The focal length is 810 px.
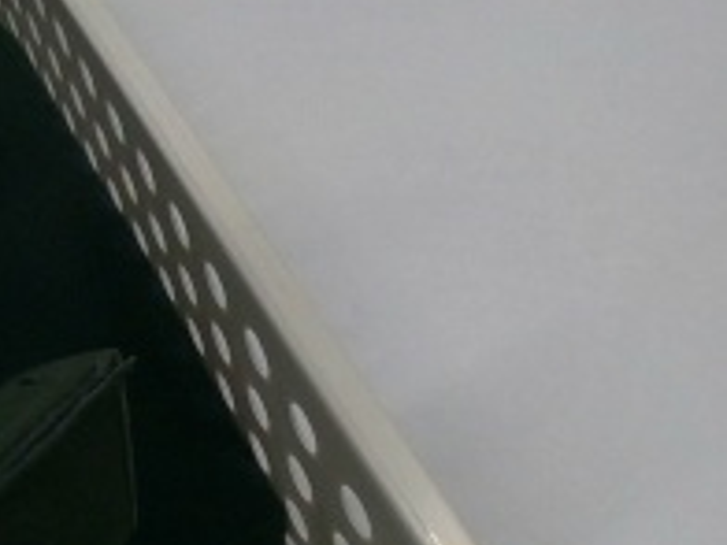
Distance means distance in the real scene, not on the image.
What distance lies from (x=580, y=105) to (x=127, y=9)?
0.540 ft

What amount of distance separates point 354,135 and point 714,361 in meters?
0.129

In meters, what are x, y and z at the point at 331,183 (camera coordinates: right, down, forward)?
(-0.009, -0.027, 0.249)

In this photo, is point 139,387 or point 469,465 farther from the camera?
point 469,465

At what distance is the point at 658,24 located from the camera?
1.020 feet

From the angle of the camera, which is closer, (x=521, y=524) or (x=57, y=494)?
(x=57, y=494)

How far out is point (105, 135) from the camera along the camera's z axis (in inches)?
6.77

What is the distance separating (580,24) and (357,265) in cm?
14.8

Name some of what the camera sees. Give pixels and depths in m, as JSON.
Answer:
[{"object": "basket", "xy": [357, 502], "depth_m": 0.108}]

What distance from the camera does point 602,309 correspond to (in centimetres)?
22.2

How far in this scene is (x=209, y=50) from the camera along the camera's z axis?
0.287m

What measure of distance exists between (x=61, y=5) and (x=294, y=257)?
0.298 feet

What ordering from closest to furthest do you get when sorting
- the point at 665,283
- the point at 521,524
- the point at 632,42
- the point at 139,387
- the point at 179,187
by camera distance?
the point at 179,187
the point at 139,387
the point at 521,524
the point at 665,283
the point at 632,42

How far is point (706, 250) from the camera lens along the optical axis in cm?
23.7

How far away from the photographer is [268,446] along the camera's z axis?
139 millimetres

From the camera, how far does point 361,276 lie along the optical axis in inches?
8.90

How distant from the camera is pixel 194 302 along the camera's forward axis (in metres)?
0.153

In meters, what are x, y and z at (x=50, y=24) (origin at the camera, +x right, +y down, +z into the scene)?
(-0.067, -0.053, 0.180)
